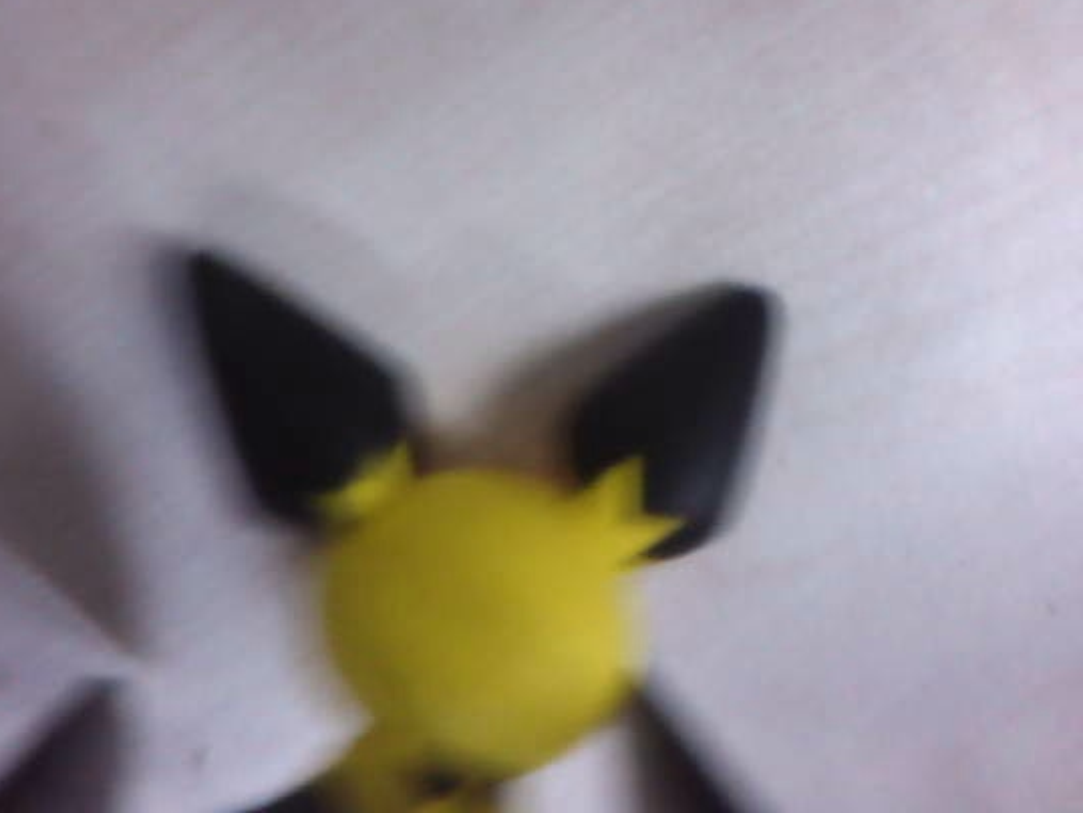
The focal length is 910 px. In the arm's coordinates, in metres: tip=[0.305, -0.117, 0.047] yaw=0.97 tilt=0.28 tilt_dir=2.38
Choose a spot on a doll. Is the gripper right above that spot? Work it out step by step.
Doll: at (480, 620)
Going straight down, the gripper lands at: (366, 698)
Gap right in the picture ≈ 0.011 m
Gap up in the picture ≈ 0.015 m
Picture right, in the arm's axes = (cos(yaw), sin(yaw)) = (cos(0.97), sin(0.97)) = (0.565, 0.825)
Picture up, in the arm's axes = (-sin(yaw), cos(yaw)) = (-0.825, 0.565)
Move = gap right * picture right + gap up * picture up = 0.011 * (0.565, 0.825) + 0.015 * (-0.825, 0.565) = (-0.006, 0.018) m
Goal = tip + move = (0.305, -0.117) + (-0.006, 0.018) = (0.299, -0.099) m
Length of the move = sqrt((-0.006)^2 + 0.018^2) = 0.019 m
Lined up (within 0.02 m)? 0.019 < 0.02, so yes
